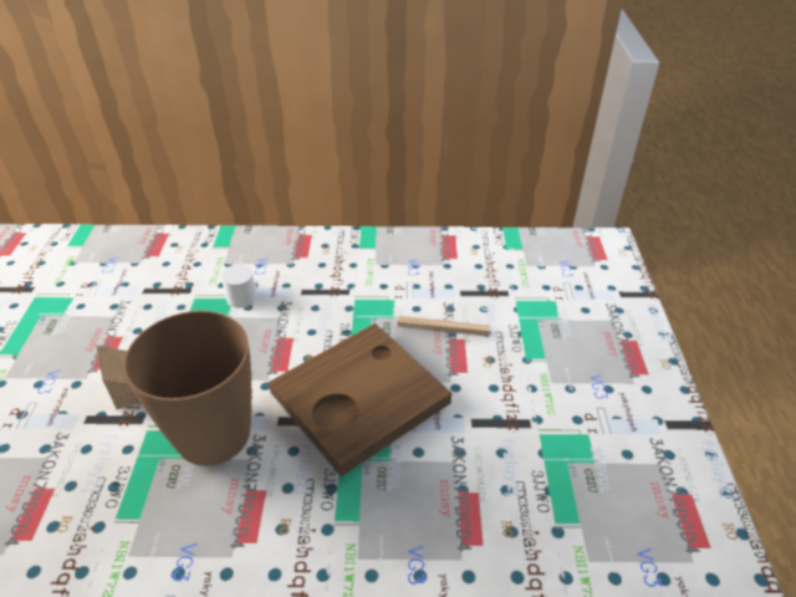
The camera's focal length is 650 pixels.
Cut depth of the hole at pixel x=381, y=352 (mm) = 5
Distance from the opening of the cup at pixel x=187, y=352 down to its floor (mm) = 96
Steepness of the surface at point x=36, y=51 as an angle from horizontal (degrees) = 90
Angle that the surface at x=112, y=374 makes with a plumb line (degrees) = 53
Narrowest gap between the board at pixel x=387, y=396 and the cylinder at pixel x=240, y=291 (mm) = 114
